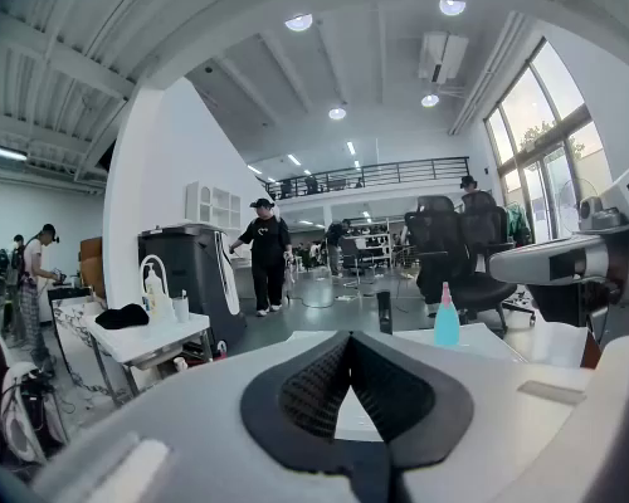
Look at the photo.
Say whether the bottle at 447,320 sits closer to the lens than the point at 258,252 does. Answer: yes
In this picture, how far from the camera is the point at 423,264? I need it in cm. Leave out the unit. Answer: 118
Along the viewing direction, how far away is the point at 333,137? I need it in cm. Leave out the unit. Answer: 605
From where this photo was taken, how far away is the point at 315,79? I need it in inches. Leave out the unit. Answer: 173
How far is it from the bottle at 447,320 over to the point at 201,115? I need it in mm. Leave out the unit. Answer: 3895
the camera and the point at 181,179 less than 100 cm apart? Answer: no
